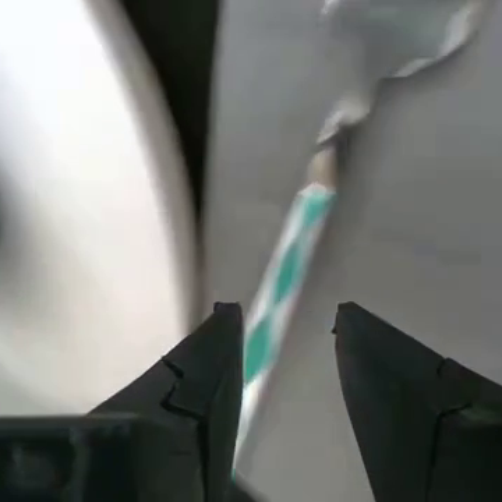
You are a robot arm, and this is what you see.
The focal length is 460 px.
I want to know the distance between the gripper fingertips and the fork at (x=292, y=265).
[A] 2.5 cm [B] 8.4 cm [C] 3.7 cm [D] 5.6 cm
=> [A]
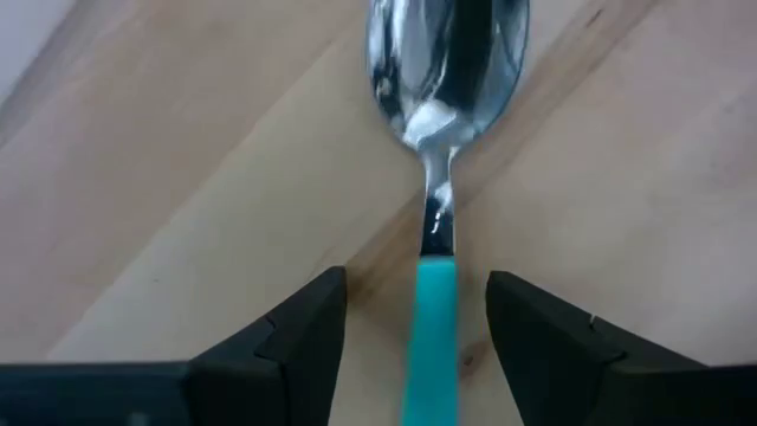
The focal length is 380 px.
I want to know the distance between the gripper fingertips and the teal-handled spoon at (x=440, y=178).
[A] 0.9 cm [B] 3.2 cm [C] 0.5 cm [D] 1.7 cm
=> [B]
